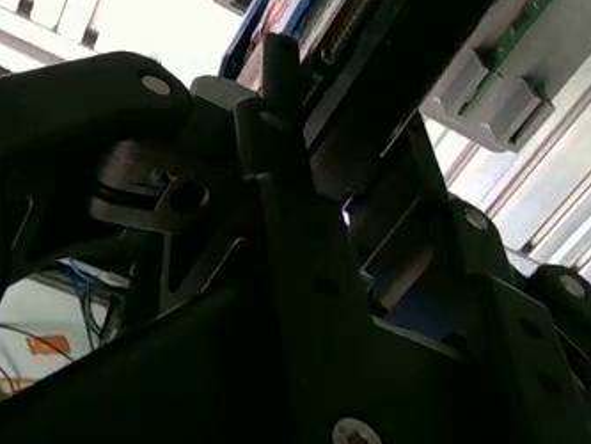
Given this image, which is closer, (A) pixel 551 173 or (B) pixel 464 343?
(B) pixel 464 343

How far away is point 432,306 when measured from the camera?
0.11m

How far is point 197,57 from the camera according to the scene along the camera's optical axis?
40.8 cm

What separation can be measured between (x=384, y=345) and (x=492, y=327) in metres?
0.01

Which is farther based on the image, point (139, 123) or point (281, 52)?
point (281, 52)

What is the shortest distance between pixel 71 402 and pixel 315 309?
0.093 ft

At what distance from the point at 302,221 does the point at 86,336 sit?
4.811 ft

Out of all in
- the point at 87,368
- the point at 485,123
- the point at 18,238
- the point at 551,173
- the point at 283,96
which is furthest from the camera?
the point at 551,173

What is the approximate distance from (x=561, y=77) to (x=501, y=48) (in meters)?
0.05

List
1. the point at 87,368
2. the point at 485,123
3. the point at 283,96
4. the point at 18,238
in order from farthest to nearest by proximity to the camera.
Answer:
the point at 485,123
the point at 283,96
the point at 18,238
the point at 87,368

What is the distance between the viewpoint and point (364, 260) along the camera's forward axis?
13.7 cm

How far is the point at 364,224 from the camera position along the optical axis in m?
0.14

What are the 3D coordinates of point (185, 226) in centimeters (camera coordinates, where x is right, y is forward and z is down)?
(-1.8, 11.4, 0.1)

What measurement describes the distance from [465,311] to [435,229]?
0.02 m

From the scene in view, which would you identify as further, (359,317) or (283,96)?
(283,96)

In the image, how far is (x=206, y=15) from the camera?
15.43 inches

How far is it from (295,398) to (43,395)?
2.4 centimetres

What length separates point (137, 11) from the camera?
0.39 m

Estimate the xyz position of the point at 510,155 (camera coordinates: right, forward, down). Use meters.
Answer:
(0.135, 0.442, -0.042)

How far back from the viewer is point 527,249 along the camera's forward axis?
0.49 m

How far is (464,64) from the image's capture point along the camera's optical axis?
391mm

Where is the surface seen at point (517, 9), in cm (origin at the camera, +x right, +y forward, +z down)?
(12.1, 37.7, -11.6)

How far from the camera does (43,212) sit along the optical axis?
101mm
